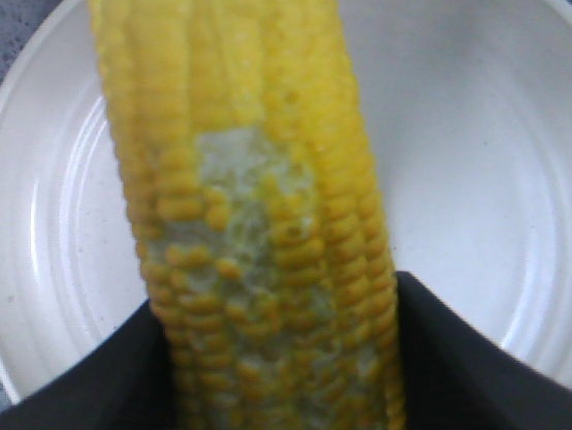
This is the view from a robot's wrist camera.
From the camera's viewpoint, the closer of the spot at pixel (x=463, y=277) and the spot at pixel (x=379, y=357) is the spot at pixel (x=379, y=357).
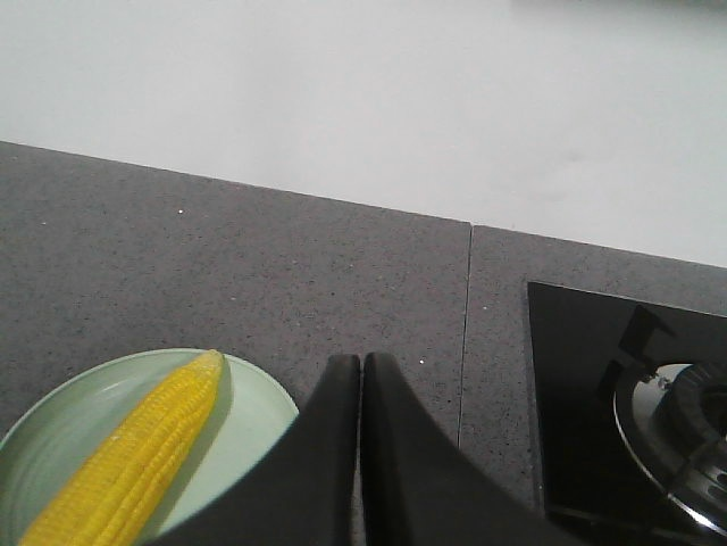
From the camera's viewpoint, the closer of the spot at pixel (x=111, y=107) and the spot at pixel (x=309, y=290) is the spot at pixel (x=309, y=290).
